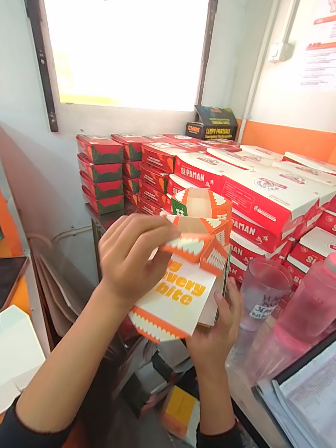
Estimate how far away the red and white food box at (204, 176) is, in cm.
58.4
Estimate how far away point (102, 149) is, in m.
0.718
